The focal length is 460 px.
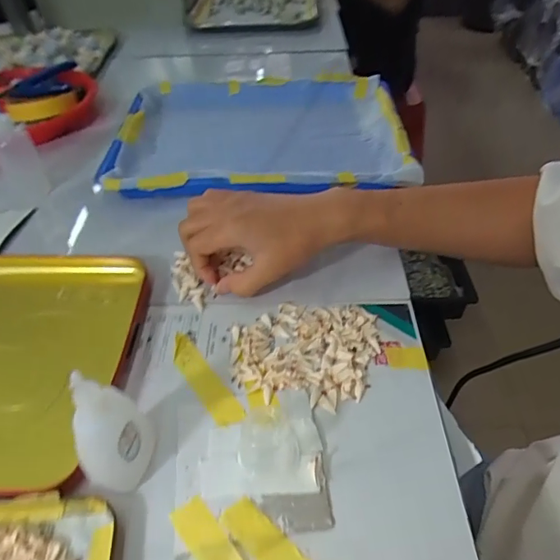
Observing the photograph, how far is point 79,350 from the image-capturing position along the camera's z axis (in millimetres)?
359

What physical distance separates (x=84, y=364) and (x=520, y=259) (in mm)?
370

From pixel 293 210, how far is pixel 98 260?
0.574 ft

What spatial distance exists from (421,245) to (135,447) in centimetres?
26.9

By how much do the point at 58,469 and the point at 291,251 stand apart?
0.220m

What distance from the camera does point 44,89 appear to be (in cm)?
61.5

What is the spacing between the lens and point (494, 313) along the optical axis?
4.075ft

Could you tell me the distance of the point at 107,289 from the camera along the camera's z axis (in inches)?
15.64

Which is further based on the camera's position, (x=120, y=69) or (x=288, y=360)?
(x=120, y=69)

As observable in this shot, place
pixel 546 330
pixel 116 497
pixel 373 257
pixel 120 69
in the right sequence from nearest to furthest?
1. pixel 116 497
2. pixel 373 257
3. pixel 120 69
4. pixel 546 330

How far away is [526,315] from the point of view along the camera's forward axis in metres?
1.212

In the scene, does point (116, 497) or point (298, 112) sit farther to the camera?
point (298, 112)

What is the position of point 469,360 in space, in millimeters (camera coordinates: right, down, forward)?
(508, 215, 1246)

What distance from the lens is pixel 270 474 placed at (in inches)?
10.93

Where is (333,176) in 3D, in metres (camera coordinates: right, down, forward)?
(0.053, -0.101, 0.457)

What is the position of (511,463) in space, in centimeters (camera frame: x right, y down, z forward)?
(20.8, 16.5, 41.8)

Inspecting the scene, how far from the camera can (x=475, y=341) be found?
4.104 ft

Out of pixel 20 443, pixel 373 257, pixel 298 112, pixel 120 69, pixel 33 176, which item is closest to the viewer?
pixel 20 443

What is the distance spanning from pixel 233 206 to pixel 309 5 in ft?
2.935

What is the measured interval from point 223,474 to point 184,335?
4.56 inches

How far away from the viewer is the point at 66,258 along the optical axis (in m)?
0.407

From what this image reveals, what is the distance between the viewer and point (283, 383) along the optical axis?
324 millimetres

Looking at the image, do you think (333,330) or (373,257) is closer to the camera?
(333,330)
